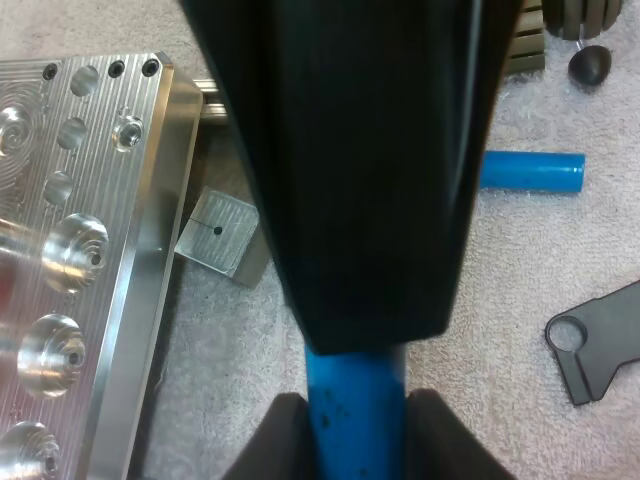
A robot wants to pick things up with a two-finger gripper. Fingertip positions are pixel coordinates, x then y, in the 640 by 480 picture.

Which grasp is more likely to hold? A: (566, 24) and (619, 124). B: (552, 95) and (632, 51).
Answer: B

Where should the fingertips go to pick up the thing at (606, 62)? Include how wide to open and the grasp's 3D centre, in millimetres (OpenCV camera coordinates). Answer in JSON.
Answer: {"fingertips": [[543, 73], [634, 74]], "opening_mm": 41, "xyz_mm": [125, -86, 300]}

